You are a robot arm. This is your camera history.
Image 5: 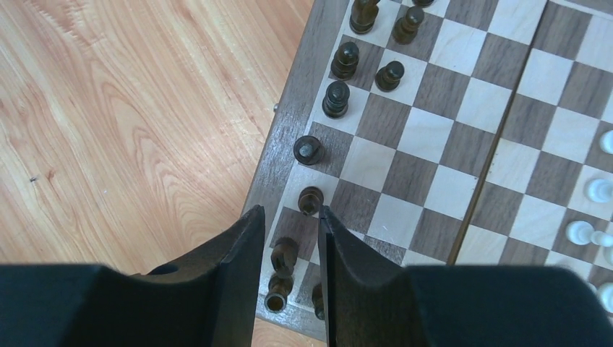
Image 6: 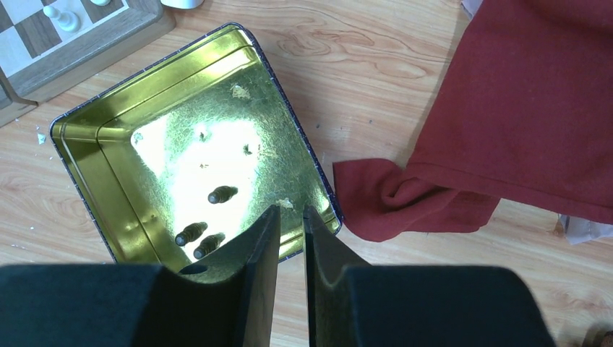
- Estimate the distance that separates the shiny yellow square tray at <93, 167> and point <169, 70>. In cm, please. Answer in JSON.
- {"estimate_cm": 10.4}
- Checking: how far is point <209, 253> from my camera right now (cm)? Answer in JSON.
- {"estimate_cm": 26.3}
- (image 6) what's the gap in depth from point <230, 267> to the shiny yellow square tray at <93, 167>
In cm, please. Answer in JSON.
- {"estimate_cm": 18.4}
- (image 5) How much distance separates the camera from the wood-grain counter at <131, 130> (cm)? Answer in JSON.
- {"estimate_cm": 24.2}
